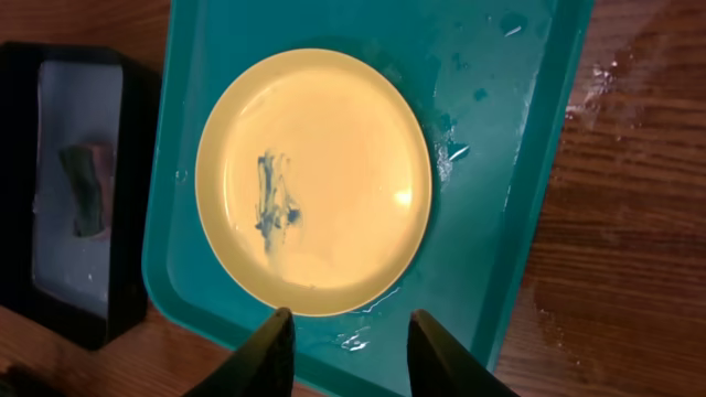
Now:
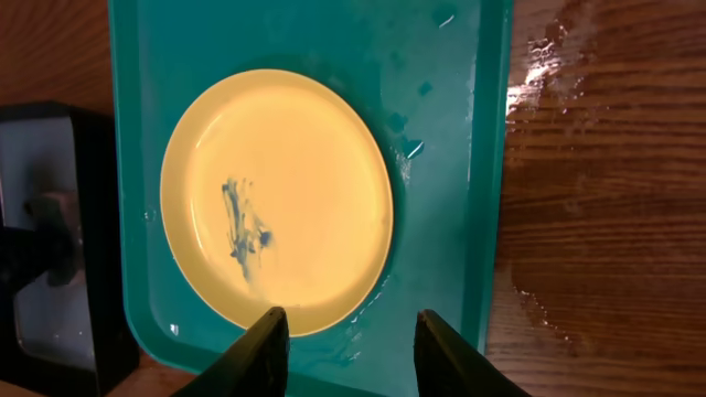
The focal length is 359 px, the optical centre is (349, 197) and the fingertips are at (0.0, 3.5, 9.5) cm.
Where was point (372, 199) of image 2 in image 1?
[409, 194]
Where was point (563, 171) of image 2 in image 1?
[605, 198]
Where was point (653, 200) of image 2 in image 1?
[694, 241]
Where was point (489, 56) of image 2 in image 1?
[552, 74]
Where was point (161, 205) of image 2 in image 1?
[196, 168]
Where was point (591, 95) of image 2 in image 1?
[649, 127]
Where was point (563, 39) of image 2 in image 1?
[630, 67]
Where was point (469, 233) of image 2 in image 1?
[500, 244]
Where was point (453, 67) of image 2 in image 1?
[513, 78]
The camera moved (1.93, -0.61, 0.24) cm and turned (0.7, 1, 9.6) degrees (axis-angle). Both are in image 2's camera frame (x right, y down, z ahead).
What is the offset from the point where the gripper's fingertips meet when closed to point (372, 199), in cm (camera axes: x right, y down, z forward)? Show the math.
In image 1: (409, 194)
Lens distortion: small
With the camera's turn undone = (409, 194) rotated by (-0.7, -1, -9.6) degrees = (402, 189)
Disparity in x = 402 − 372 = 30 px
Pixels from centre = 402 − 349 = 53 px
Depth = (focal length × move right − pixels from centre × move ahead) / disparity = (359 × 1.93 − 53 × 0.24) / 30 = (692.87 − 12.72) / 30 = 680.15 / 30 = 22.7 cm
Right of the camera = (x − centre x) × depth / focal length = (372 − 349) × 22.7 / 359 = 1.5 cm
Down from the camera = (y − centre y) × depth / focal length = (199 − 197) × 22.7 / 359 = 0.1 cm
Offset = (right, down, depth) − fingertips = (1.5, 0.1, 22.7) − (0.0, 3.5, 9.5) = (1.5, -3.4, 13.2) cm
If I closed now, would that point be between the fingertips? no
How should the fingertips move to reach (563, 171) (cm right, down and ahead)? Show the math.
In image 1: (605, 198)
Lens distortion: small
With the camera's turn undone = (605, 198) rotated by (-0.7, -1, -9.6) degrees = (593, 161)
Disparity in x = 593 − 563 = 30 px
Pixels from centre = 593 − 349 = 244 px
Depth = (focal length × move right − pixels from centre × move ahead) / disparity = (359 × 1.93 − 244 × 0.24) / 30 = (692.87 − 58.56) / 30 = 634.31 / 30 = 21.1 cm
Right of the camera = (x − centre x) × depth / focal length = (563 − 349) × 21.1 / 359 = 12.6 cm
Down from the camera = (y − centre y) × depth / focal length = (171 − 197) × 21.1 / 359 = -1.5 cm
Offset = (right, down, depth) − fingertips = (12.6, -1.5, 21.1) − (0.0, 3.5, 9.5) = (12.6, -5.0, 11.6) cm
If I closed now, would that point be between the fingertips? no
